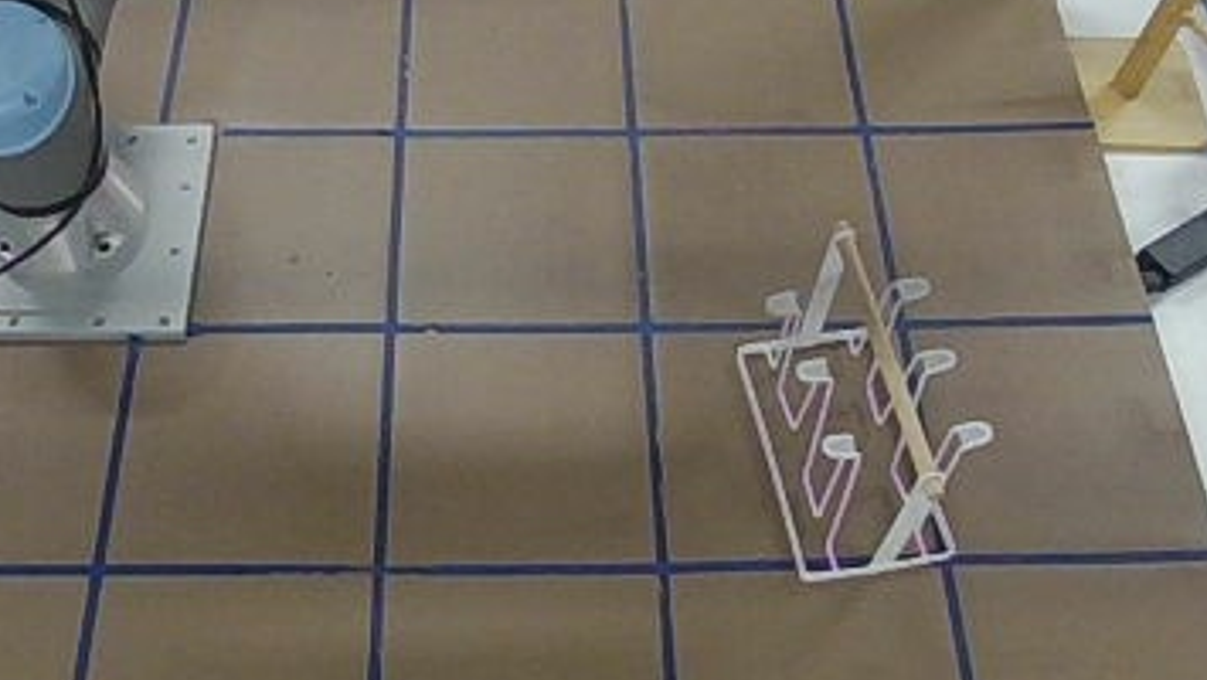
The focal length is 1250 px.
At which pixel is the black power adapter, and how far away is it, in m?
(1184, 249), 1.284 m
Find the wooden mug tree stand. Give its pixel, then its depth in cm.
(1147, 86), 139.1 cm
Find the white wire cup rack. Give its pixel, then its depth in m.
(838, 385), 1.145 m
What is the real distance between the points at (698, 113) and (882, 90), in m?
0.200
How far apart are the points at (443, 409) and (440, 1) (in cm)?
51.8
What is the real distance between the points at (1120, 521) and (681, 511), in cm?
37.9
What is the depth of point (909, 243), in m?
1.221
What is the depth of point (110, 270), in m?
1.193
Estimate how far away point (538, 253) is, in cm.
122.2
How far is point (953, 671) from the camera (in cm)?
101.5
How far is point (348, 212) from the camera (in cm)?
125.2
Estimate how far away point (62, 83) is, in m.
1.039
